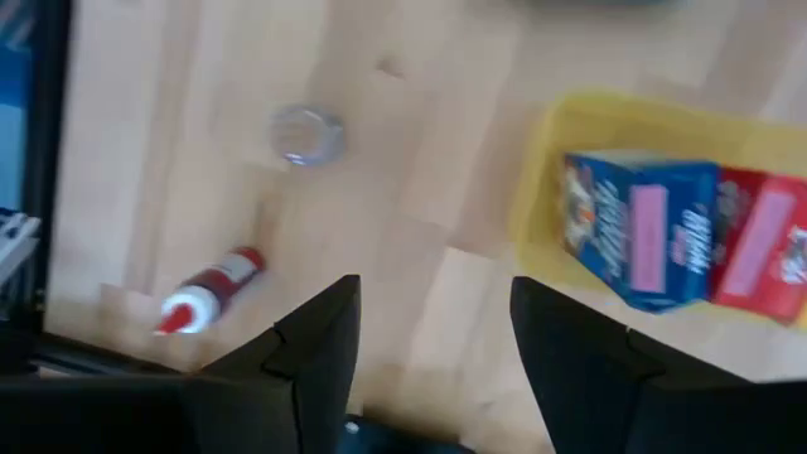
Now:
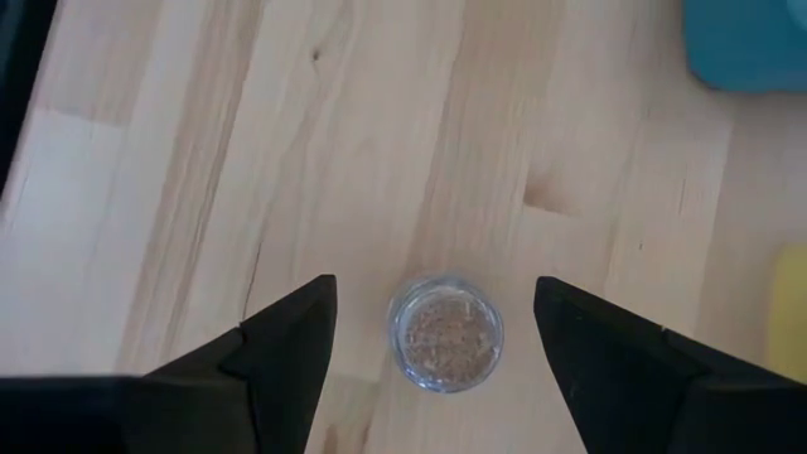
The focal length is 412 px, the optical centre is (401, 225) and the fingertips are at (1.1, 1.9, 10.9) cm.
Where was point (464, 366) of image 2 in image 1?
[303, 147]
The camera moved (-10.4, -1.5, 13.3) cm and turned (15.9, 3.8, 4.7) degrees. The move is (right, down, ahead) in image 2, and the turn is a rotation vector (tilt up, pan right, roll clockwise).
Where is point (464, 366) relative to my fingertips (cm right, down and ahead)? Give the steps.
Match in image 1: (303, 147)
Lens distortion: small
Without the rotation = (303, 147) rotated by (-15.9, -3.8, -4.7) degrees = (273, 271)
Disparity in x = 273 - 464 = -191 px
Pixels from centre = 273 - 401 = -128 px
Depth = (focal length * move right - pixels from centre * move ahead) / disparity = (412 * (-10.4) - (-128) * 13.3) / (-191) = (-4284.8 - (-1702.4)) / (-191) = -2582.4 / (-191) = 13.5 cm
Right of the camera = (x - centre x) * depth / focal length = (464 - 401) * 13.5 / 412 = 2.1 cm
Down from the camera = (y - centre y) * depth / focal length = (366 - 225) * 13.5 / 412 = 4.6 cm
Offset = (right, down, depth) - fingertips = (2.1, 4.6, 13.5) - (1.1, 1.9, 10.9) = (1.0, 2.7, 2.6) cm
Between the fingers? no
